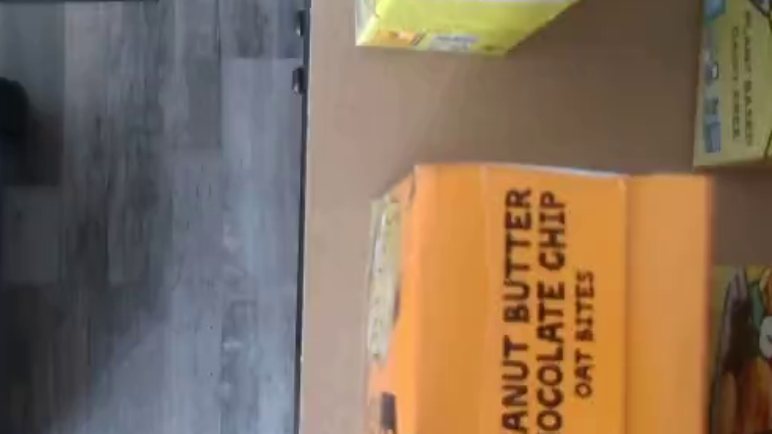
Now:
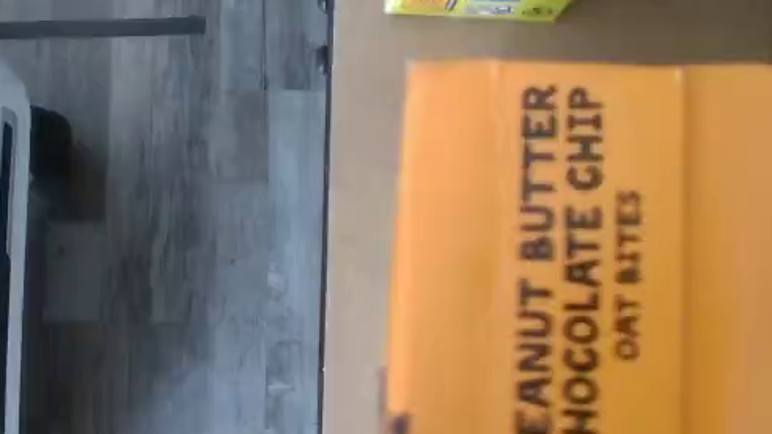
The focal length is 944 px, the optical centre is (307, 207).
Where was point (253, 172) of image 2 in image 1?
[208, 138]
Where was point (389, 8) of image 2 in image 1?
[360, 42]
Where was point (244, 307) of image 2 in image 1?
[200, 269]
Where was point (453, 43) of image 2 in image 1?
[416, 73]
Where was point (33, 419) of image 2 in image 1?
out of view
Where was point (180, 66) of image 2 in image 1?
[134, 33]
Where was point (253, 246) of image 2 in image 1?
[208, 210]
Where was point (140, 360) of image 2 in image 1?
[99, 321]
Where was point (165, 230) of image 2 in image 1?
[122, 195]
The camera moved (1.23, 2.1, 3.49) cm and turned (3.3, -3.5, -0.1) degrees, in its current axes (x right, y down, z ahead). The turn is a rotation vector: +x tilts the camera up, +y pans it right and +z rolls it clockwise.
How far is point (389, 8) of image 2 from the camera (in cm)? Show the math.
Match in image 1: (360, 42)
Lens distortion: small
Corrected for the turn = (360, 42) rotated by (-3.3, 3.5, 0.1) degrees = (418, 97)
Shift in y = 97 - 8 = 89 px
Pixels from centre = 97 - 207 = -110 px
Depth = (focal length * move down - pixels from centre * move ahead) / shift = (944 * 2.1 - (-110) * 3.49) / 89 = (1982.4 - (-383.9)) / 89 = 2366.3 / 89 = 26.6 cm
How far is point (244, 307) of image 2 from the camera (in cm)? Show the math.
Match in image 1: (200, 269)
Lens distortion: small
Corrected for the turn = (200, 269) rotated by (-3.3, 3.5, 0.1) degrees = (258, 323)
Shift in y = 323 - 307 = 16 px
Pixels from centre = 323 - 207 = 116 px
Depth = (focal length * move down - pixels from centre * move ahead) / shift = (944 * 2.1 - 116 * 3.49) / 16 = (1982.4 - 404.84) / 16 = 1577.56 / 16 = 98.6 cm
